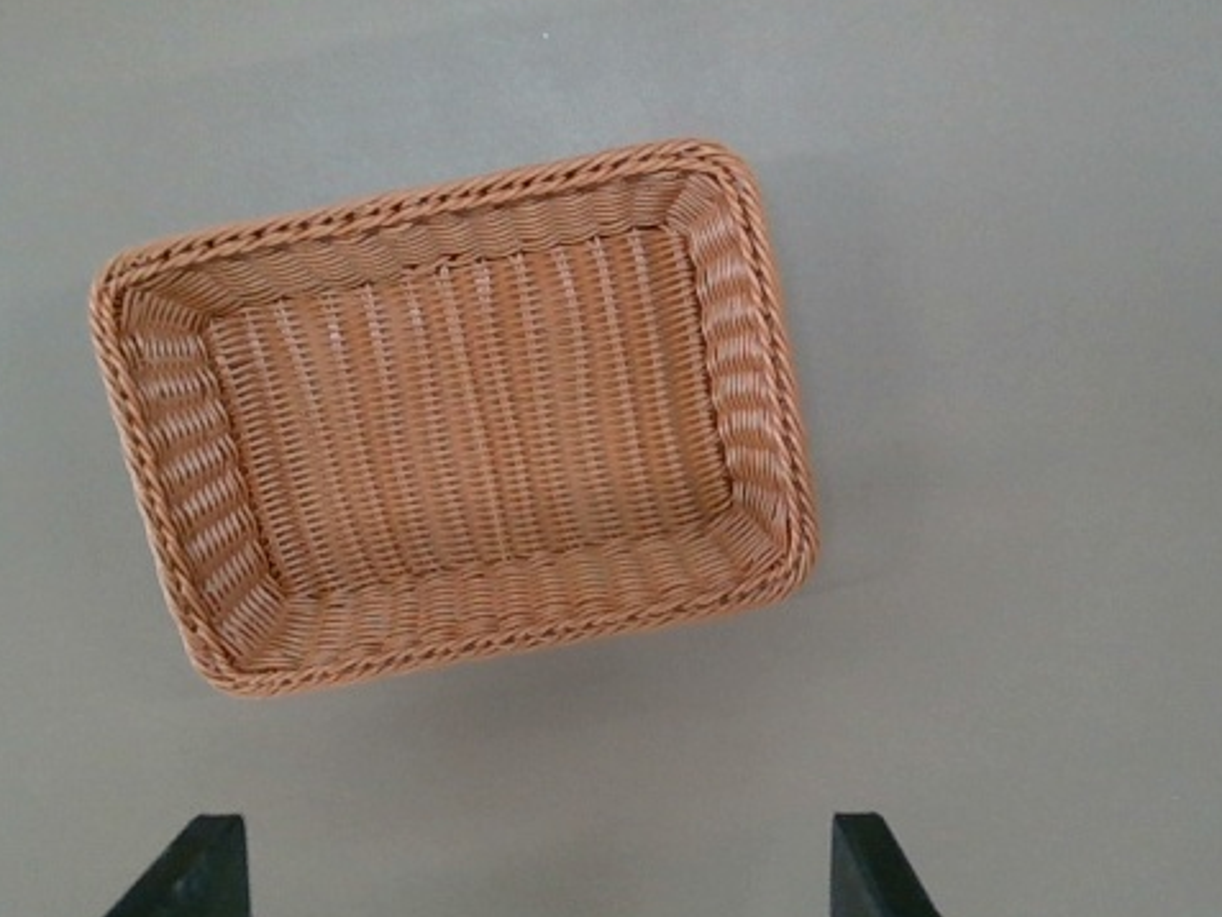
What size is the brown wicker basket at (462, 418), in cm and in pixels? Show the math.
True span ≈ 34.0 cm
Edge pixels: (136, 486), (787, 358)
Apparent span = √((787 - 136)² + (486 - 358)²) = 663 px
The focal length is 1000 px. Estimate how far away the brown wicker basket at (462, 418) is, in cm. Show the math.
Depth = focal length × true span / apparent span = 1000 × 34.0 / 663 = 51.3 cm
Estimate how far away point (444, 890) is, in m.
0.612
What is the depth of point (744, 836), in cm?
61.0
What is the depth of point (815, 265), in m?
0.551
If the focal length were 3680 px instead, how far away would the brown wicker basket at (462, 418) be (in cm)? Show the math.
Depth = focal length × true span / apparent span = 3680 × 34.0 / 663 = 188.7 cm
